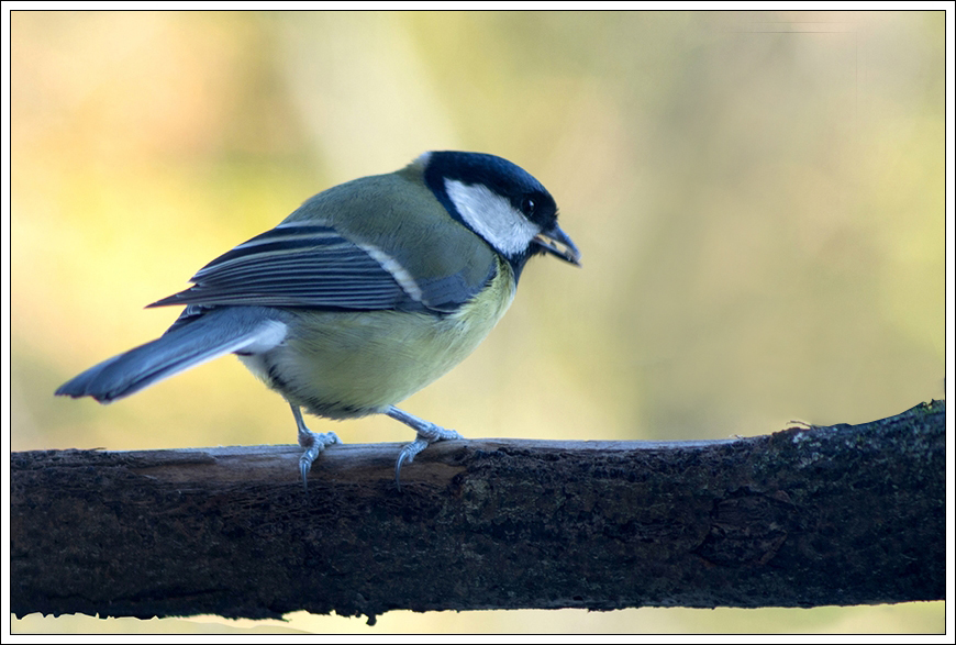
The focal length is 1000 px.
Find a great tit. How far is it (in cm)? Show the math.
Position in the image: (359, 292)
Edges: (60, 393), (553, 209)
Span in the image = √((553 − 60)² + (393 − 209)²) = 526 px
Actual span ≈ 12.2 cm
Depth = focal length × actual span ÷ span in the image = 1000 × 12.2 ÷ 526 = 23.2 cm
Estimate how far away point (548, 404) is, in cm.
30.3
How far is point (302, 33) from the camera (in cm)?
31.1
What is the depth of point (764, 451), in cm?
19.0
